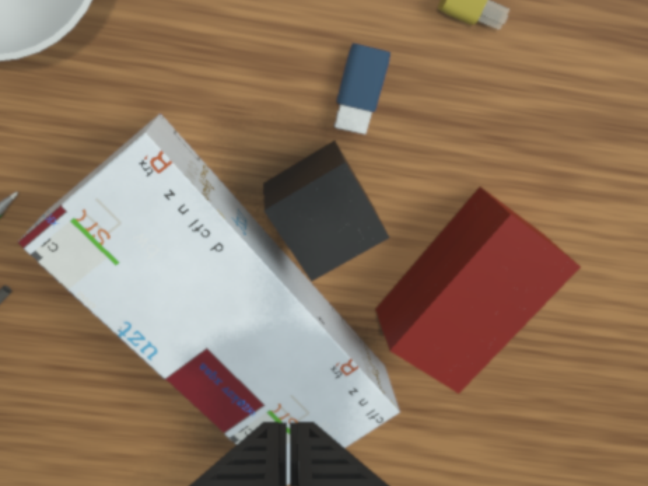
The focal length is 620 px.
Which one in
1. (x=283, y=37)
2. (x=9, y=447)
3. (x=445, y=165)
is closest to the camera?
(x=283, y=37)

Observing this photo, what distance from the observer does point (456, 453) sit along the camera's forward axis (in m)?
0.48

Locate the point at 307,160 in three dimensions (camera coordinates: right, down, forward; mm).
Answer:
(-10, -50, 372)

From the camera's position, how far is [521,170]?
396mm

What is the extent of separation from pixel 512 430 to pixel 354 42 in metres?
0.31

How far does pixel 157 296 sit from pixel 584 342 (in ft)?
0.99

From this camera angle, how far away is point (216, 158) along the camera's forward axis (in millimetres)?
374

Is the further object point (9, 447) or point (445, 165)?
point (9, 447)

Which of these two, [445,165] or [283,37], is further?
[445,165]

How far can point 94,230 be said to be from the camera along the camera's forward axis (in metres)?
0.33

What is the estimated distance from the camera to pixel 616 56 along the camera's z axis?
1.228 feet

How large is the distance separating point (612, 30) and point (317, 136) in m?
0.18

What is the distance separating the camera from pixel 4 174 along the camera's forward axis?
36.5cm

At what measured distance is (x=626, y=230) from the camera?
1.377 feet

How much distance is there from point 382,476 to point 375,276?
175 mm

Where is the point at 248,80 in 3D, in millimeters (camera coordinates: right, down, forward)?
(-44, -95, 358)

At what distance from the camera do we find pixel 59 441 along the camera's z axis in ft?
1.46
